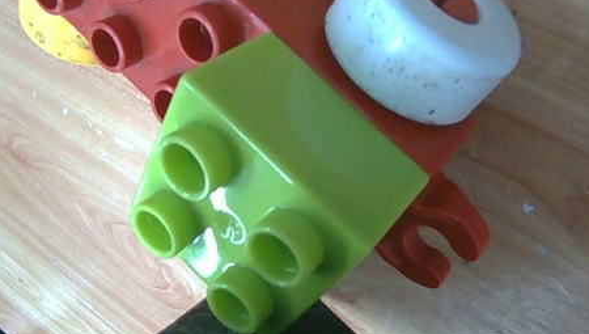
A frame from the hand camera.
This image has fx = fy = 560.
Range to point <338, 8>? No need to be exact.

8 cm

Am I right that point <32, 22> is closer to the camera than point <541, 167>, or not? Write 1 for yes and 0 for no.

0

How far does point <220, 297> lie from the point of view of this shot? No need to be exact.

8 cm

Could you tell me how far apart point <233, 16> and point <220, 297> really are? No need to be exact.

4 cm

